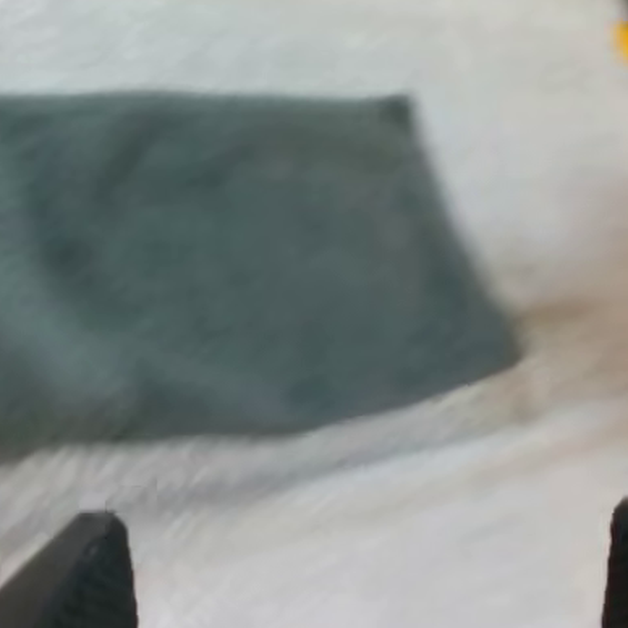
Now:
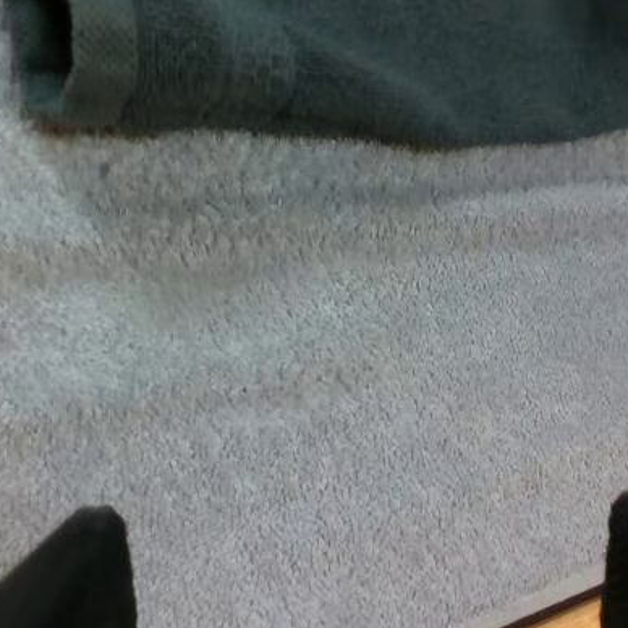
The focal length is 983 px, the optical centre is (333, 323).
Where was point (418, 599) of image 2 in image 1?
out of view
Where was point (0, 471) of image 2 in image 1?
out of view
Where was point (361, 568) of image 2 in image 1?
out of view
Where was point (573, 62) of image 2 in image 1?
[394, 331]
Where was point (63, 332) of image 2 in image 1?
out of view
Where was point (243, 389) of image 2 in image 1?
out of view
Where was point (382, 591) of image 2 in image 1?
out of view
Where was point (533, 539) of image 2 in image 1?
out of view
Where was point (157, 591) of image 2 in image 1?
out of view
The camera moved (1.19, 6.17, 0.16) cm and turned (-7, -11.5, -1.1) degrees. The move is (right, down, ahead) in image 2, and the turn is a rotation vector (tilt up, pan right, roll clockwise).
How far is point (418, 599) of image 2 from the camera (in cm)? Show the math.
Same point in image 1: out of view, so can't triangulate
Depth by eye ≈ 32.9 cm
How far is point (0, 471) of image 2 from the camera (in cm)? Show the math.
Same point in image 1: out of view, so can't triangulate
Depth by eye ≈ 27.1 cm
